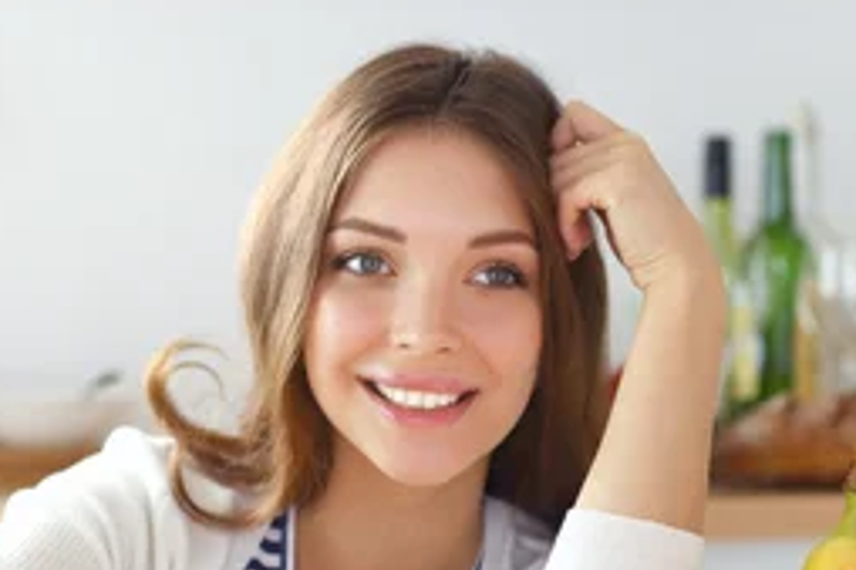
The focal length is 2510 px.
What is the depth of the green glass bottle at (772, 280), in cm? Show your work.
Edge pixels: (787, 129), (760, 401)
Real span ≈ 26.8 cm
Span in pixels = √((787 − 760)² + (401 − 129)²) = 273 px
Depth = focal length × real span ÷ span in pixels = 2510 × 26.8 ÷ 273 = 246.4 cm
